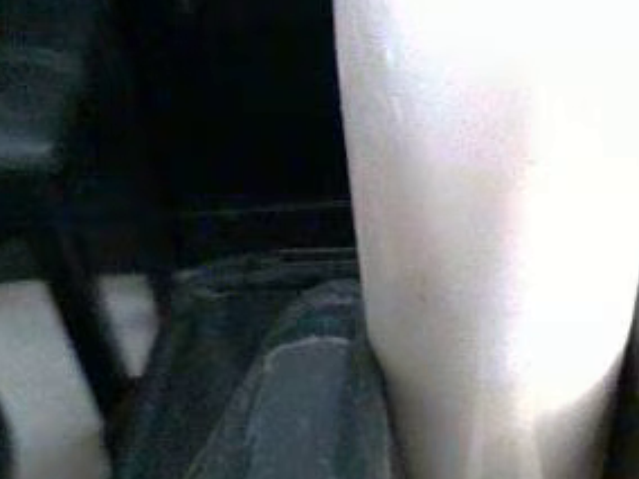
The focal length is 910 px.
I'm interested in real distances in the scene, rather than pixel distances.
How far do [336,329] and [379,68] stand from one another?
0.023 meters

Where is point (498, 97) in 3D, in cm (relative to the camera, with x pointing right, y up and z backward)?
(1.2, 0.9, -5.9)

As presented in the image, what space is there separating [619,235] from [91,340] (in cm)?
74.4

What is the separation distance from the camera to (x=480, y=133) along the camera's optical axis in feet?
0.196

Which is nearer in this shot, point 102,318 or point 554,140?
point 554,140

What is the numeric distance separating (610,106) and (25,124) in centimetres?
60.3

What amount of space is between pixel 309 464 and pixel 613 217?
0.027m

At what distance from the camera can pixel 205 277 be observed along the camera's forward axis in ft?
2.774

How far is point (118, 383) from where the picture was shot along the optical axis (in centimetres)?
80.8

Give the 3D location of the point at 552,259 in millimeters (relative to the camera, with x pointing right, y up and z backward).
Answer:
(16, -1, -62)

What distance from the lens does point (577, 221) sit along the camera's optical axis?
6.1 cm

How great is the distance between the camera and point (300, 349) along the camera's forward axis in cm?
7.4

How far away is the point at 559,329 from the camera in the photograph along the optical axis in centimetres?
6.4

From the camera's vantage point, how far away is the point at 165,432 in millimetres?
710

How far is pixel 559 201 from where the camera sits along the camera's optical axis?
60 mm

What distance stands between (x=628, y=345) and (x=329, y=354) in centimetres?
2.4

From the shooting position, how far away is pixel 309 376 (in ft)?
0.230

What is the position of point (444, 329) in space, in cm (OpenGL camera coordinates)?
(0.9, -0.7, -6.6)

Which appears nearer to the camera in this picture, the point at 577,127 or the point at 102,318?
the point at 577,127
